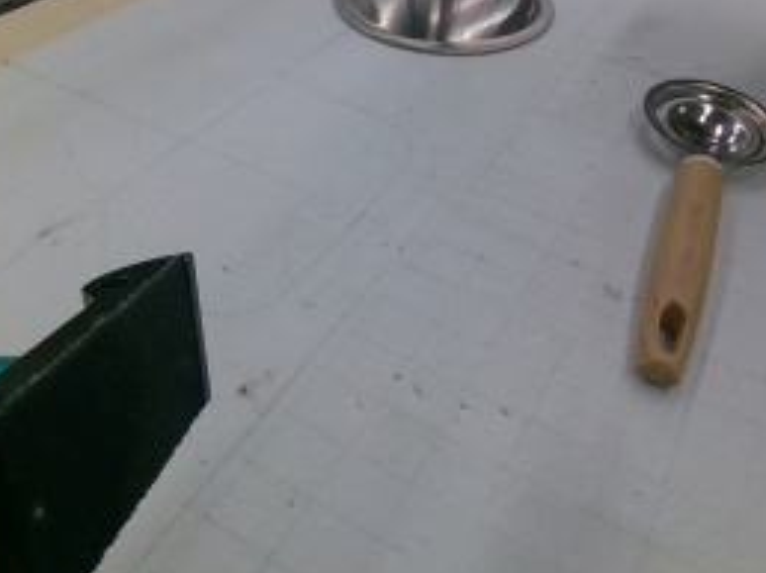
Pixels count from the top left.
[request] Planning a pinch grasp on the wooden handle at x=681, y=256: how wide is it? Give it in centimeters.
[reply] 2.2 centimeters.
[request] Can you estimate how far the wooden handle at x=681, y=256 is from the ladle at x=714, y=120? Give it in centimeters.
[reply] 12.3 centimeters.
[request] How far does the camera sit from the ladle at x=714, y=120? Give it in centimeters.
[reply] 34.4 centimeters.
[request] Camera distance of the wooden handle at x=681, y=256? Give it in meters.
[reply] 0.257 meters.
